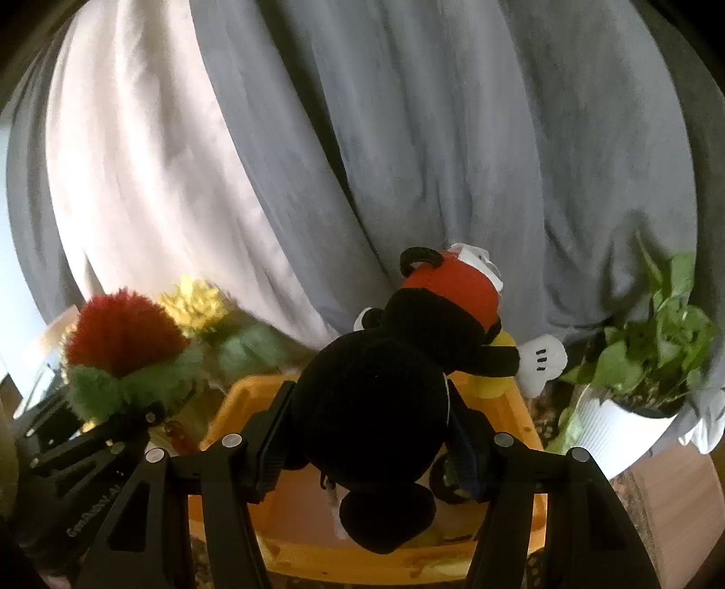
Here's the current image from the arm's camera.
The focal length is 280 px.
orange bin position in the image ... (520,407)
